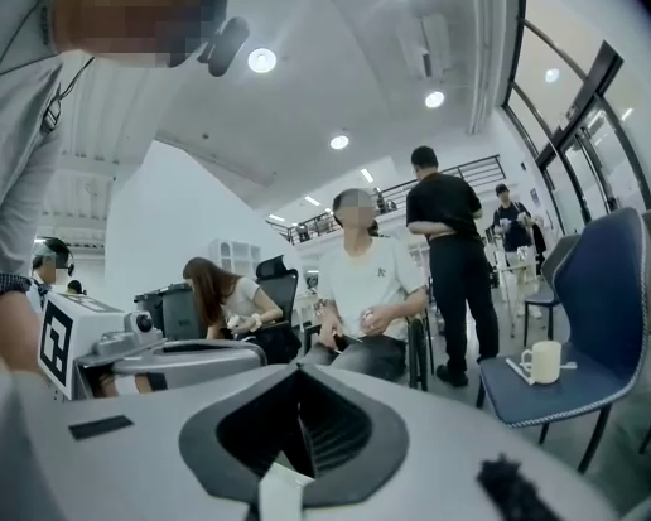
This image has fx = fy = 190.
[INFO] viewer distance to the point at (312,202): 7.33 m.
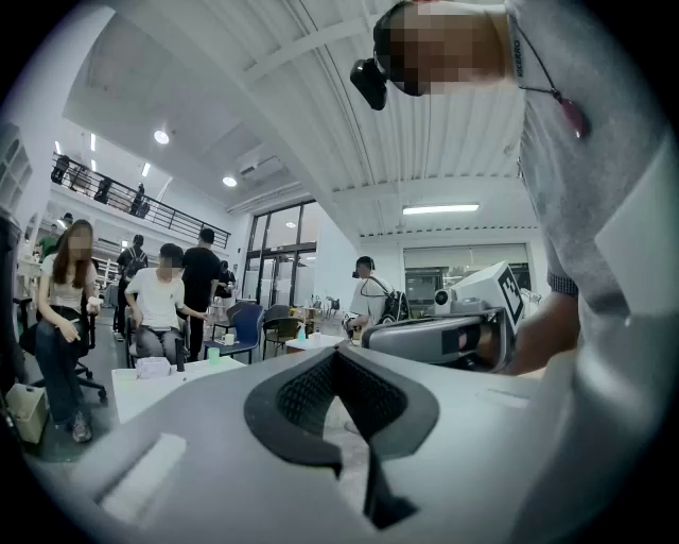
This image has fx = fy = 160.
[INFO] viewer distance to the point at (212,196): 5.24 m.
